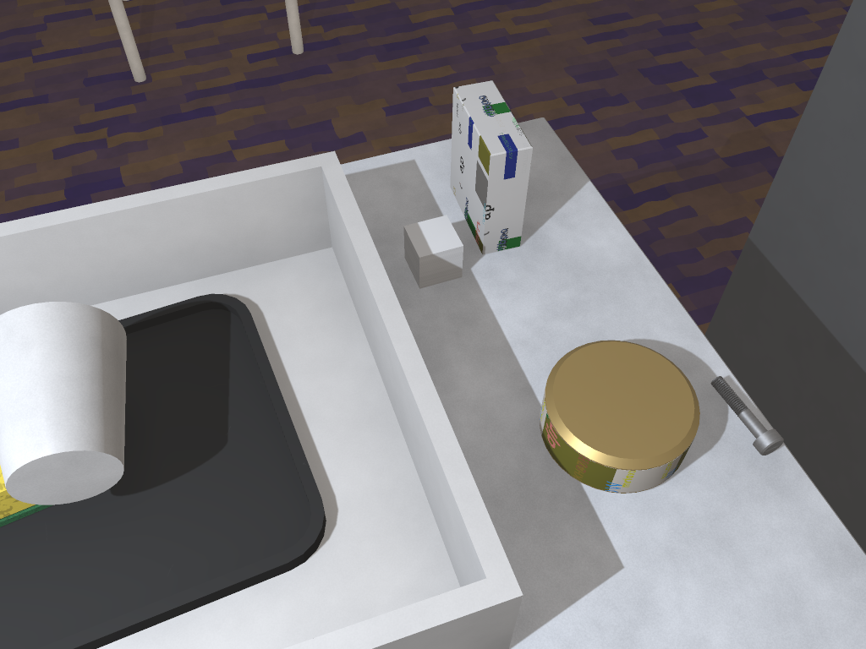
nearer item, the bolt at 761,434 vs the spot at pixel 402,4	bolt at 761,434
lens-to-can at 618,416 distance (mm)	432
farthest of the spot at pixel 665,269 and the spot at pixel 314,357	spot at pixel 665,269
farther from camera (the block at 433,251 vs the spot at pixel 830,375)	spot at pixel 830,375
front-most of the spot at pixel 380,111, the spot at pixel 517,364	spot at pixel 517,364
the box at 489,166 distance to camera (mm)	492
